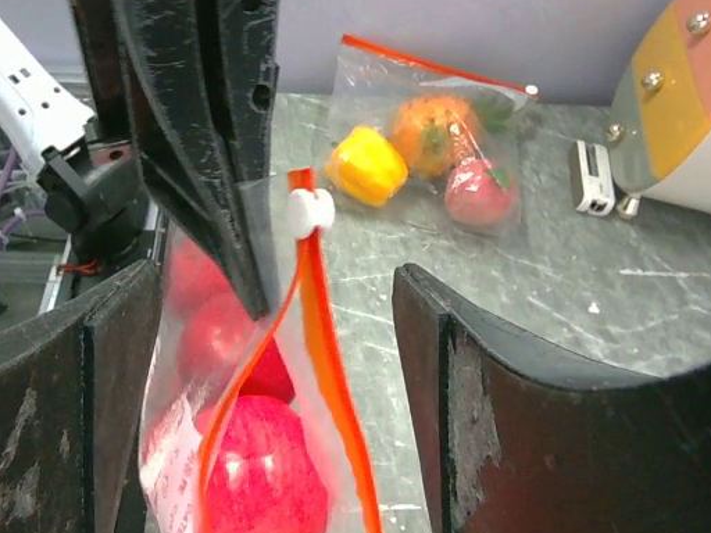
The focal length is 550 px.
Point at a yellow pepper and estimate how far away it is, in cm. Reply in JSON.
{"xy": [365, 167], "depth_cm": 58.0}
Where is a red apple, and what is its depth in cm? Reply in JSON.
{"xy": [483, 189], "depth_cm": 56.9}
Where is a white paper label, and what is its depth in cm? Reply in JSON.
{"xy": [168, 474], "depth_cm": 22.1}
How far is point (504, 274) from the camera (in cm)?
58.4
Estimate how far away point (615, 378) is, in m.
0.066
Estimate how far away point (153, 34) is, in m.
0.163
